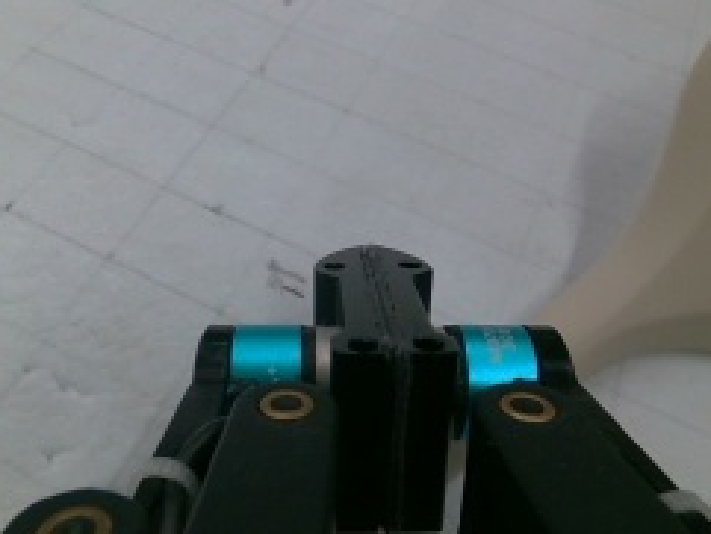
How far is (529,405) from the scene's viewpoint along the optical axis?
2.69 inches

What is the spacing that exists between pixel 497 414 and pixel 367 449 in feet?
0.05

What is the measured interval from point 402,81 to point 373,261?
0.08m

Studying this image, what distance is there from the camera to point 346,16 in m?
0.17

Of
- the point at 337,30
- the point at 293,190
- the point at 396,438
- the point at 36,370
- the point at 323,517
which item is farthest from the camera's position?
the point at 337,30

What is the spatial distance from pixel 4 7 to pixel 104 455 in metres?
0.12

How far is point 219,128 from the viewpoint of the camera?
0.14 meters

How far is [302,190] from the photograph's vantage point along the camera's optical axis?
133 millimetres

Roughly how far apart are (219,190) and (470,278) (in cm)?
5.3

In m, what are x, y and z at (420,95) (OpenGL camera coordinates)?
(0.015, 0.040, -0.153)

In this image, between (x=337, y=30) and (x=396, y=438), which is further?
(x=337, y=30)

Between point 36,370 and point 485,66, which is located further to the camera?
point 485,66

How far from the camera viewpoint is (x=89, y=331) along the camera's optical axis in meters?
0.11

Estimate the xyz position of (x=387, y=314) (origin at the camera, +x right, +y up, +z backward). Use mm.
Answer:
(4, -6, -79)

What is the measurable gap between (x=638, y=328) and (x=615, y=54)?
0.287 ft

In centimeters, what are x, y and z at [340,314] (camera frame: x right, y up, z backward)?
(-0.2, -0.6, -8.2)

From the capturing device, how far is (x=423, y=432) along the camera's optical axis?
73 millimetres

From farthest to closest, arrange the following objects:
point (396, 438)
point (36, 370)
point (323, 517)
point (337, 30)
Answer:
point (337, 30) → point (36, 370) → point (396, 438) → point (323, 517)

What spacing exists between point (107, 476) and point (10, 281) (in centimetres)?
4.1

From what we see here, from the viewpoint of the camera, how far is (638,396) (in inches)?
4.72

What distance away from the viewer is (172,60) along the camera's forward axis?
0.483ft

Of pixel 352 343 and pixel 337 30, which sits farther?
pixel 337 30

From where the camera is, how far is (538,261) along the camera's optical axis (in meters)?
0.13
